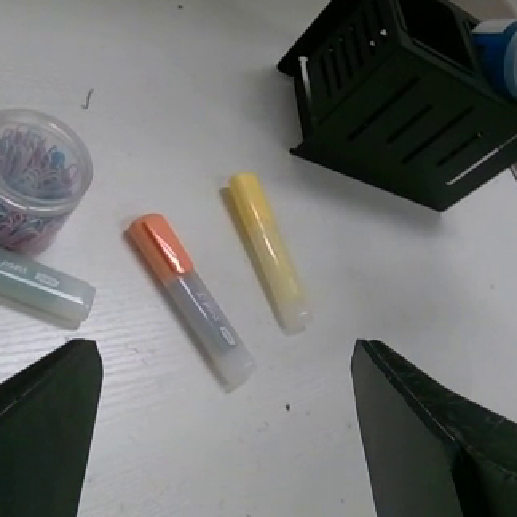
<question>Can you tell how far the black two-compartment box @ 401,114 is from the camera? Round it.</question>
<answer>approx. 19in</answer>
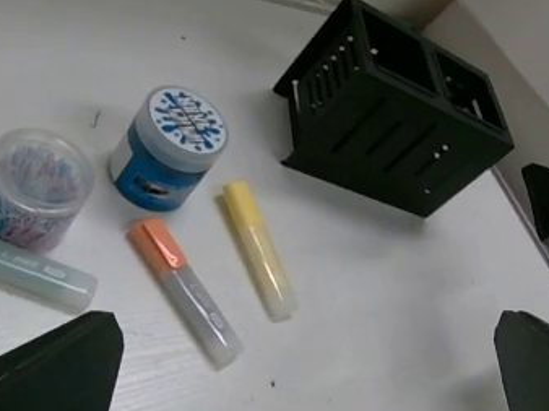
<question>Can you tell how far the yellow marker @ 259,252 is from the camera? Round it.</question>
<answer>approx. 20in</answer>
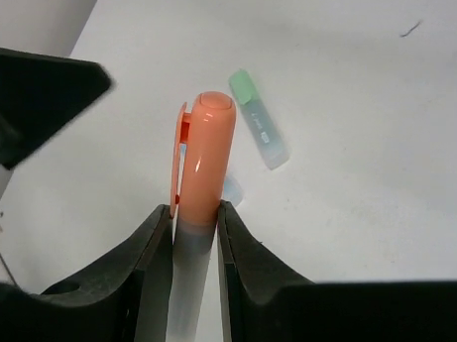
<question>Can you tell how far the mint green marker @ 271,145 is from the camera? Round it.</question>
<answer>approx. 15in</answer>
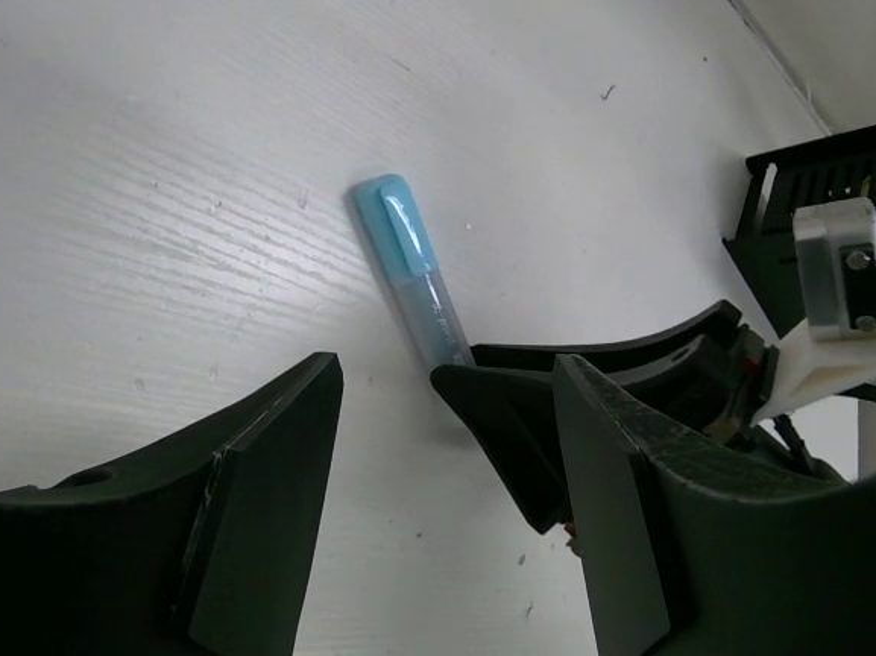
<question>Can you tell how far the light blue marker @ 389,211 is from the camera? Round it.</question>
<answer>approx. 10in</answer>
